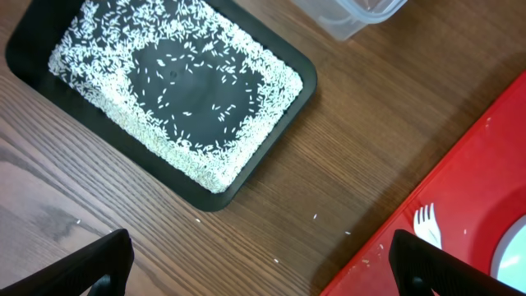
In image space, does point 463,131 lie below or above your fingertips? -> above
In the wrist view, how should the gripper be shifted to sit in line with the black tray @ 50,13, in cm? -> left by 22.2; up by 7.7
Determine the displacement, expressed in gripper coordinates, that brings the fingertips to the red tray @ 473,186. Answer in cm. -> right by 24.2; down by 10.0; forward by 18.3
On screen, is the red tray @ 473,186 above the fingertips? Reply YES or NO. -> YES
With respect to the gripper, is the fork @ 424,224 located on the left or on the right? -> right
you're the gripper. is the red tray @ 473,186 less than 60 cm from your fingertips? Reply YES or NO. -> YES
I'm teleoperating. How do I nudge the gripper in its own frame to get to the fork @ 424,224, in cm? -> right by 18.7; down by 14.2; forward by 16.7
